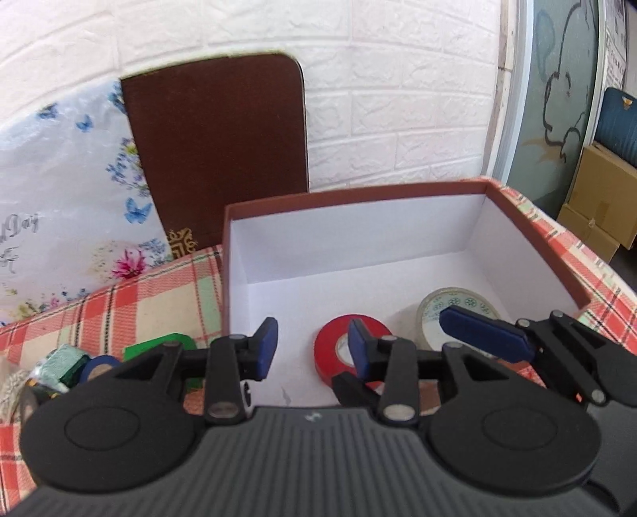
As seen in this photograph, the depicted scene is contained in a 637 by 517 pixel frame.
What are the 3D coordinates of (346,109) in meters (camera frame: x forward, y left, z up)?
(0.380, -0.051, 0.209)

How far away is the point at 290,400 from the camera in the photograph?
0.738ft

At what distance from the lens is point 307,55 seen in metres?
0.310

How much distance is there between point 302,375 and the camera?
0.243 meters

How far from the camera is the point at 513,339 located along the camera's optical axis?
12.0 centimetres

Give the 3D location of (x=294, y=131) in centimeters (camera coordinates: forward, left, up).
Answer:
(34.6, 1.9, 15.7)

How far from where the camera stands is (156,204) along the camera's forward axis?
1.036ft

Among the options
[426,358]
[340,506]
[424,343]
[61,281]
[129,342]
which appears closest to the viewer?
[340,506]

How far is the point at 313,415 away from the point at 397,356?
0.126 ft

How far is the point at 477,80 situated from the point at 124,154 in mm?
610

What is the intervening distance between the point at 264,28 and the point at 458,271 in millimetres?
368

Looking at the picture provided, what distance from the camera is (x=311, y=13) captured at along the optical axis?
274 millimetres

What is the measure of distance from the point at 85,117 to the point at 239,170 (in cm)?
19.8

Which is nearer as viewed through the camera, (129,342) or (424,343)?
(424,343)

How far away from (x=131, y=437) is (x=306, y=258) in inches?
10.38

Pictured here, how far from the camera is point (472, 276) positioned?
1.030ft

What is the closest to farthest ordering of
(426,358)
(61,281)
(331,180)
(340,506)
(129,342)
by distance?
(340,506), (426,358), (129,342), (61,281), (331,180)

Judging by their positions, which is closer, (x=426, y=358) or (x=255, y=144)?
(x=426, y=358)

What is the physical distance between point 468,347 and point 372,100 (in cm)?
40.1

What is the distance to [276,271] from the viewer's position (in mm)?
310

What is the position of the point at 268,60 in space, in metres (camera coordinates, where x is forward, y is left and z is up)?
(0.280, 0.047, 0.222)

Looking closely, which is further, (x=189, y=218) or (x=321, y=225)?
(x=189, y=218)

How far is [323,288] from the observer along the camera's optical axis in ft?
1.027
